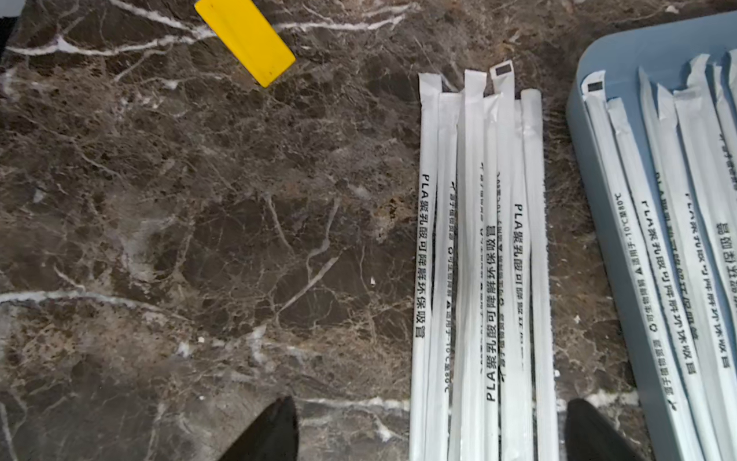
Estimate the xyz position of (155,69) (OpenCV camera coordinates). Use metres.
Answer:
(-0.143, -0.105, 0.283)

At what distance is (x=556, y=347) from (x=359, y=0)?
0.247 meters

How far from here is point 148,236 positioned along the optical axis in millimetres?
264

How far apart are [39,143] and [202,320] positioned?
163 millimetres

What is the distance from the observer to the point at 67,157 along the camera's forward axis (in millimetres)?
282

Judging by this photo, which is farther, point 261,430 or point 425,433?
point 425,433

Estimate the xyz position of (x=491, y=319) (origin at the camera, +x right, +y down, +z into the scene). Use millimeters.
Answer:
(70, 46, 216)

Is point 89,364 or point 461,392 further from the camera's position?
point 89,364

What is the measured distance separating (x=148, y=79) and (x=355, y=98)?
14.4cm

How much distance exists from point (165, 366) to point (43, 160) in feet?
0.510

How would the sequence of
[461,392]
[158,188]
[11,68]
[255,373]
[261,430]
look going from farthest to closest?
[11,68], [158,188], [255,373], [461,392], [261,430]

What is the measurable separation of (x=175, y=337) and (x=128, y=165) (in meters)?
0.110

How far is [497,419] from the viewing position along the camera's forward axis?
8.29 inches

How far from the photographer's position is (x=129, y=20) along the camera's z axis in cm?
29.3

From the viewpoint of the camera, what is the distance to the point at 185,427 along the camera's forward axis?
0.795 ft

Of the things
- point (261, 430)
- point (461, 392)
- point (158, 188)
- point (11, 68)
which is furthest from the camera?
point (11, 68)

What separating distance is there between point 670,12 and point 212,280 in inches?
13.39

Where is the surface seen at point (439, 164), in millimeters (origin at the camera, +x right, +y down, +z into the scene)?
(45, -39, 236)

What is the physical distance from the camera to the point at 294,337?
9.43 inches

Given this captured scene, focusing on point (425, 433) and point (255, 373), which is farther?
point (255, 373)

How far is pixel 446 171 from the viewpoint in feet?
0.768

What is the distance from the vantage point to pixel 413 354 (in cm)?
22.3

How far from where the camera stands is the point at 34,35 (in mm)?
302
